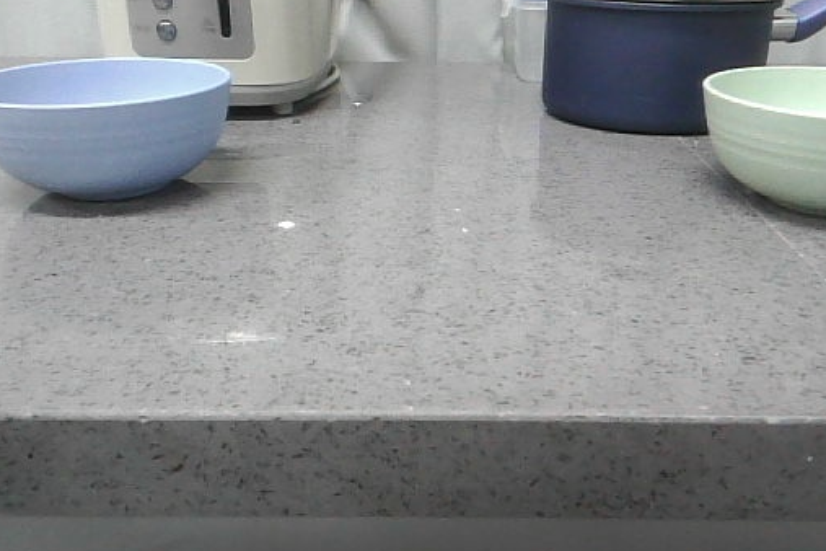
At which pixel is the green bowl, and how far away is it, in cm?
(821, 141), 35.5 cm
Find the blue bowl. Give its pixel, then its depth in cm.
(90, 129), 37.1 cm
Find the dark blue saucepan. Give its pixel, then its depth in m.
(616, 67), 0.533 m
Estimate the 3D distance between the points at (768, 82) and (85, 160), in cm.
37.2
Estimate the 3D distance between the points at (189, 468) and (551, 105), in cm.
41.4
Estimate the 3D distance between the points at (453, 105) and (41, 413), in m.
0.652
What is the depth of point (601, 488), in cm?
25.3
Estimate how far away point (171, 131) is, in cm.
39.1
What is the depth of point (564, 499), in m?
0.255
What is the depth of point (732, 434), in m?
0.245
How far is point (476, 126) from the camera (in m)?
0.852
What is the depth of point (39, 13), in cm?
81.4
